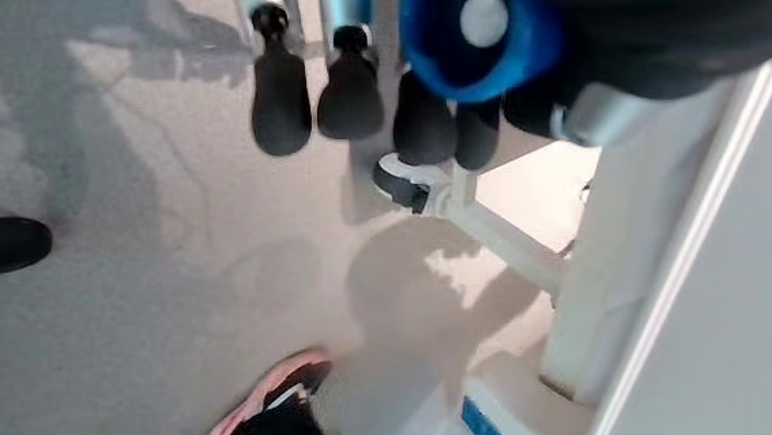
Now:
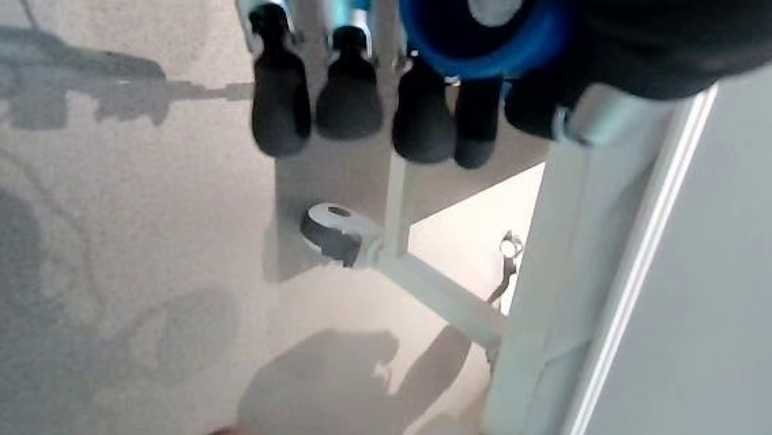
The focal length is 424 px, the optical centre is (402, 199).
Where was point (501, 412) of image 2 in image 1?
[557, 355]
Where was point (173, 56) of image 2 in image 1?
hidden
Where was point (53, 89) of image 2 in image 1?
[154, 54]
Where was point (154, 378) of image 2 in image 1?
[254, 302]
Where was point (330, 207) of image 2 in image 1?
[399, 158]
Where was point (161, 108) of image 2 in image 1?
[244, 65]
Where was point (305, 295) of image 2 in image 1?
[380, 236]
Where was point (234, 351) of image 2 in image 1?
[319, 283]
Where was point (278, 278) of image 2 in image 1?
[355, 221]
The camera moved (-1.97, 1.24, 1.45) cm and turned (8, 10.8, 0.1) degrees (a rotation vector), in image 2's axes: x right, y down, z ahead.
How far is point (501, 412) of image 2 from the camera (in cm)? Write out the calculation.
In image 1: (557, 355)
Lens distortion: small
Without the rotation = (557, 355) rotated by (-8, -10.8, -0.1) degrees = (478, 416)
Parallax in x = 478 - 501 = -23 px
Pixels from centre = 478 - 402 = 76 px
Depth = (focal length * move right - pixels from centre * move ahead) / parallax = (424 * (-1.97) - 76 * 1.45) / (-23) = (-835.28 - 110.2) / (-23) = -945.48 / (-23) = 41.1 cm
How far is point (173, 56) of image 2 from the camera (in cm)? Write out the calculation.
In image 1: hidden, so can't triangulate
Depth by eye ≈ 52.6 cm
